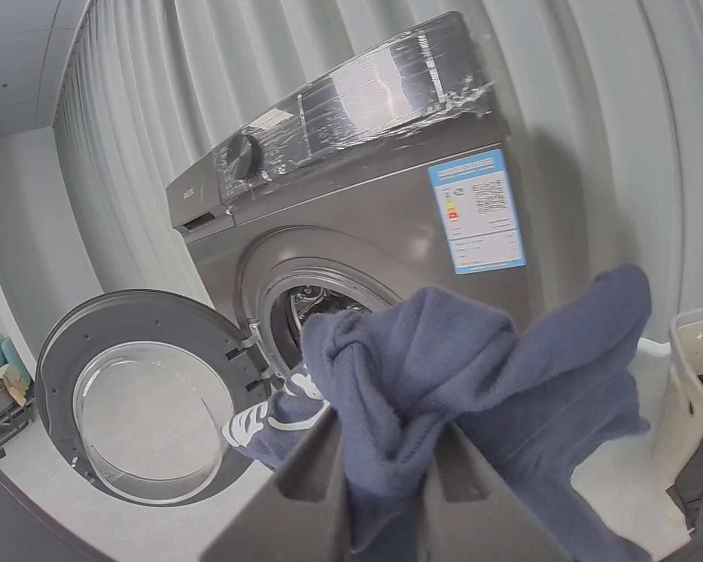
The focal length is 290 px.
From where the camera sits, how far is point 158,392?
47.0 cm

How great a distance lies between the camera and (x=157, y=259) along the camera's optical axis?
1.760 metres

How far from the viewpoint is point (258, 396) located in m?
0.556

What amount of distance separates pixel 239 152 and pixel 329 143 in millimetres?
141

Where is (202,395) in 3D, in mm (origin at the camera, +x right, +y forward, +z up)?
(-268, 491, -212)

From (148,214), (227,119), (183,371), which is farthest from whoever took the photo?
(148,214)

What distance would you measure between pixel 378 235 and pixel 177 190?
1.366 feet

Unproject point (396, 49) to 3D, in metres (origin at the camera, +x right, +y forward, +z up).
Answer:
(0.037, 0.207, 0.205)

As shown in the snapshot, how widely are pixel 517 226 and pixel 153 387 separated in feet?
1.982

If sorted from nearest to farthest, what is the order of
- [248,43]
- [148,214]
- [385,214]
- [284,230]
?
[385,214] → [284,230] → [248,43] → [148,214]

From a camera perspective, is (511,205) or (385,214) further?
(385,214)

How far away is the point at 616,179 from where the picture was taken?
55.6 cm

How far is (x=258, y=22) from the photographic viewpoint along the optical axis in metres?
0.735

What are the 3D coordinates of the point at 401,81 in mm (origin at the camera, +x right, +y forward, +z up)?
(42, 214, 174)

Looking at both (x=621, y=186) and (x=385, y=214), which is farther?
(x=621, y=186)

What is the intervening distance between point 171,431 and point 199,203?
1.412 ft

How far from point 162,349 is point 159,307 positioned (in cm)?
7.5

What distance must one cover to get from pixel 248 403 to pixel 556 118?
93.4 centimetres

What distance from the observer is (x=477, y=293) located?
278 mm

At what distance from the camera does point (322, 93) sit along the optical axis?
0.263m

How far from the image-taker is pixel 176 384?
47.9 centimetres

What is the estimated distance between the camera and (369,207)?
294mm

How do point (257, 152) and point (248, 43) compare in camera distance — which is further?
point (248, 43)
